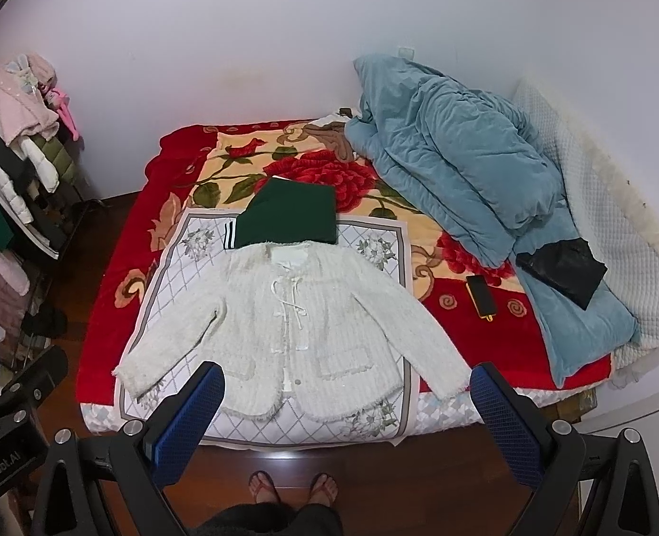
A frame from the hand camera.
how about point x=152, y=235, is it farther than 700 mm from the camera yes
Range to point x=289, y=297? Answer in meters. ~0.786 m
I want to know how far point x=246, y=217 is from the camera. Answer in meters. ~0.897 m
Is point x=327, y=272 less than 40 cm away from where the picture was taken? no
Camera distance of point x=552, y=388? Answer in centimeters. ~61.7 cm
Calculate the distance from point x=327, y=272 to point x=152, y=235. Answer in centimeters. ~66.2 cm
